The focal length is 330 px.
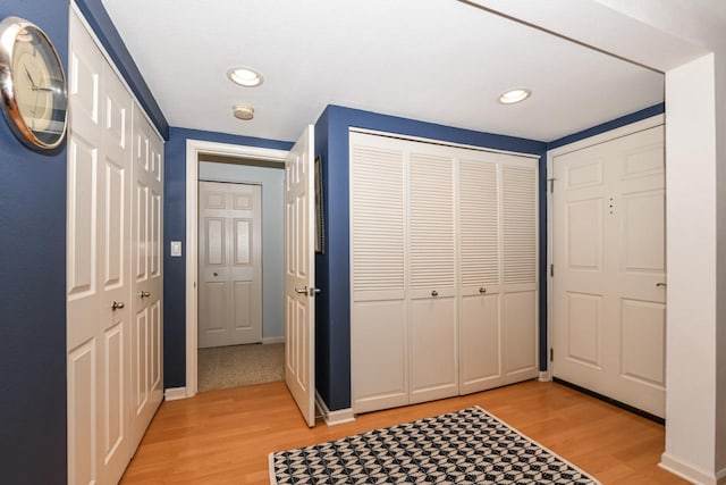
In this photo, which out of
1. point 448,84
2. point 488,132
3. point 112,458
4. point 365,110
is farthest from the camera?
point 488,132

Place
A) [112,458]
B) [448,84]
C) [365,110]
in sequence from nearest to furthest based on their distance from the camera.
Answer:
1. [112,458]
2. [448,84]
3. [365,110]

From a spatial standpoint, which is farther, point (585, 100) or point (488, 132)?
point (488, 132)

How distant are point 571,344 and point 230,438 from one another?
2773 millimetres

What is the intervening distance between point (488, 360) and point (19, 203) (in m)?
2.96

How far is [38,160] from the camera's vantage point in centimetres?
93

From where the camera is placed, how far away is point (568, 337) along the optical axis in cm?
288

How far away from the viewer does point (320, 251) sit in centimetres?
243

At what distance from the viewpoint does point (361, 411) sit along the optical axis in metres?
2.37

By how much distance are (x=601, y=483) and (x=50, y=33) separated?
2.92 meters

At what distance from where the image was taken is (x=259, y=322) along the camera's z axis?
4.36 meters

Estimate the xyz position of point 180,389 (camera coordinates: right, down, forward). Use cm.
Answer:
(-148, 119, 268)

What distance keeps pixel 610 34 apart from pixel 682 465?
7.01ft

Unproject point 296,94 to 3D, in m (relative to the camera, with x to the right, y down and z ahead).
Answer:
(-0.43, -0.94, 2.11)

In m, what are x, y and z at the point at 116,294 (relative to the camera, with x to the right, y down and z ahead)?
(-1.20, 0.25, 1.60)

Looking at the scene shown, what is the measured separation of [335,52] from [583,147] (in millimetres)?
2261

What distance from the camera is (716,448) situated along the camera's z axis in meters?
1.60

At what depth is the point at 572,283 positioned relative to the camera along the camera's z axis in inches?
112

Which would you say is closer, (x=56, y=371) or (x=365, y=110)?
(x=56, y=371)

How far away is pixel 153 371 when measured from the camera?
2.33 metres

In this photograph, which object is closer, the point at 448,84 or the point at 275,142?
the point at 448,84

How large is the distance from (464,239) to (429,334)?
2.70ft

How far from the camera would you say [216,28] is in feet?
4.86
